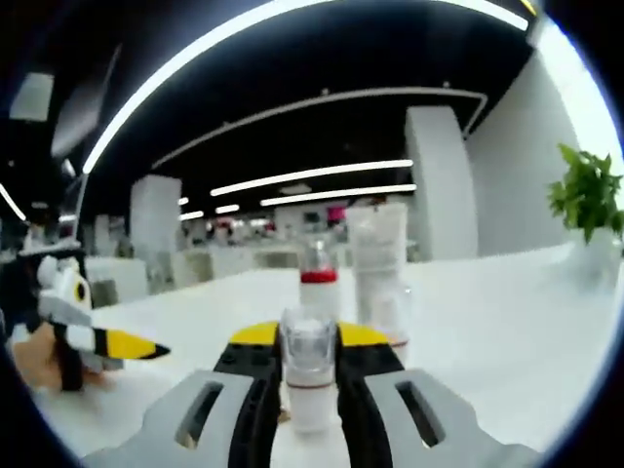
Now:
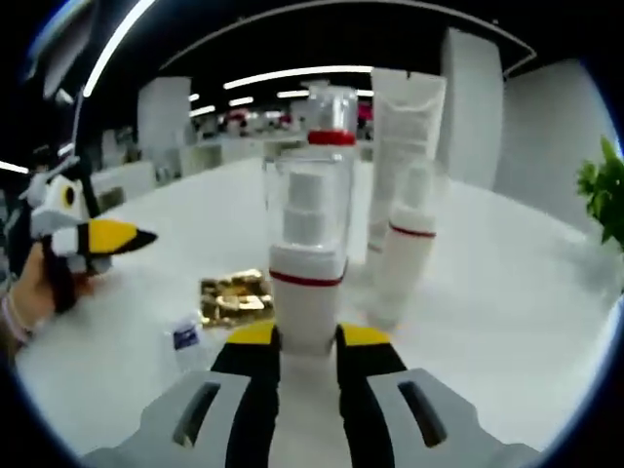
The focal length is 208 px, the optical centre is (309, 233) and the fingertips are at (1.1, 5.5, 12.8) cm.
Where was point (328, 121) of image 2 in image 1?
[314, 263]
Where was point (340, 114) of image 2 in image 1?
[324, 257]
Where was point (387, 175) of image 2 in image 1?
[366, 299]
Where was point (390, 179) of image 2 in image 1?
[369, 302]
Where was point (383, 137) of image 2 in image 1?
[359, 270]
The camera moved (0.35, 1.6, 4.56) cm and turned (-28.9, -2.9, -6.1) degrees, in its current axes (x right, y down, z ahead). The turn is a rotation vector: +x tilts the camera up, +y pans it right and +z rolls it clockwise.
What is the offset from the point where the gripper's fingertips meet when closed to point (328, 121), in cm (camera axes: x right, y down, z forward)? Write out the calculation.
Same point in image 1: (314, 263)
Lens distortion: too large to triangulate
Depth ~ 14.3 cm
Right of the camera ~ 1.4 cm
Down from the camera ~ -8.6 cm
From the fingertips = (right, down, depth) - fingertips = (1.4, -8.6, 14.3) - (1.1, 5.5, 12.8) = (0.3, -14.1, 1.5) cm
Is that point where the fingertips would close? no
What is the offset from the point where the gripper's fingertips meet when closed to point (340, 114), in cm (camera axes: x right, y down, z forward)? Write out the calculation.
Same point in image 1: (324, 257)
Lens distortion: too large to triangulate
Depth ~ 13.6 cm
Right of the camera ~ 2.3 cm
Down from the camera ~ -8.9 cm
From the fingertips = (right, down, depth) - fingertips = (2.3, -8.9, 13.6) - (1.1, 5.5, 12.8) = (1.2, -14.4, 0.8) cm
Is that point where the fingertips would close? no
